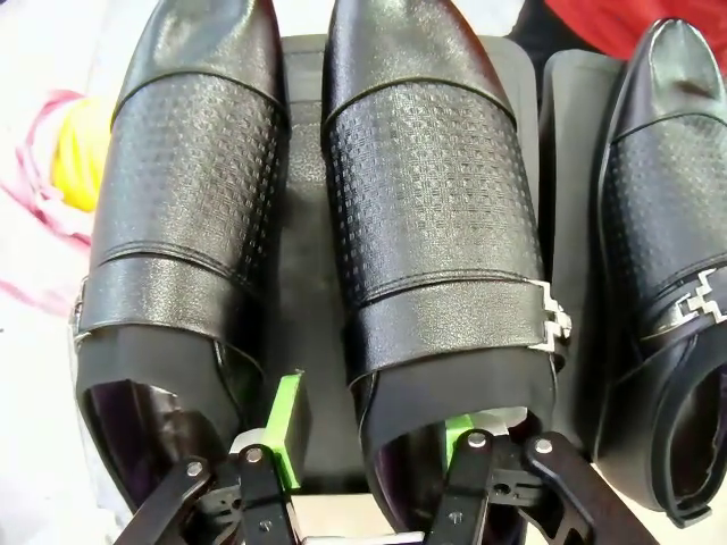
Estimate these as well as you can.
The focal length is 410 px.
Measured from the camera, the closer of point 63,83 and point 285,271 is point 285,271.
The camera's distance to point 347,464 comes out to 22.9 cm.
Between point 374,399 and point 163,518, the one lying at greater depth is point 374,399.
The depth of point 563,124 is 18.6 cm.
